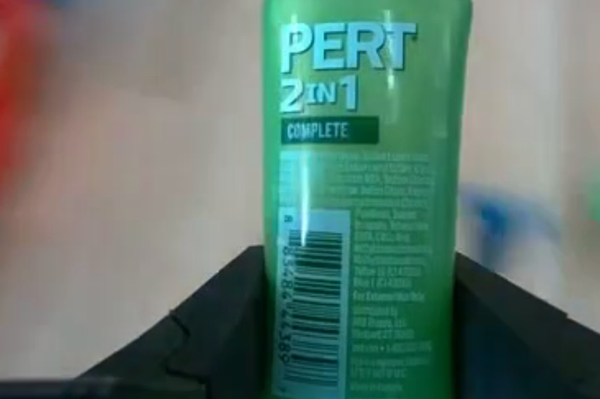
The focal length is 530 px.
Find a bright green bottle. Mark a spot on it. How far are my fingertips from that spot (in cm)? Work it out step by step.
Where the fingertips would meet: at (351, 272), depth ~ 11.0 cm
Bright green bottle: at (365, 174), depth ~ 8.1 cm
Ahead = object depth - fingertip depth = 8.1 - 11.0 = -2.9 cm
Right of the fingertips ~ 0.0 cm
Down from the fingertips ~ -2.0 cm
Total distance = sqrt(ahead**2 + right**2 + down**2) = sqrt((-2.9)**2 + 0.0**2 + (-2.0)**2) = 3.5 cm
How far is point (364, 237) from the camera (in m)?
0.08
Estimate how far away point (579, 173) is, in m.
0.23
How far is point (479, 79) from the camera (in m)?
0.25
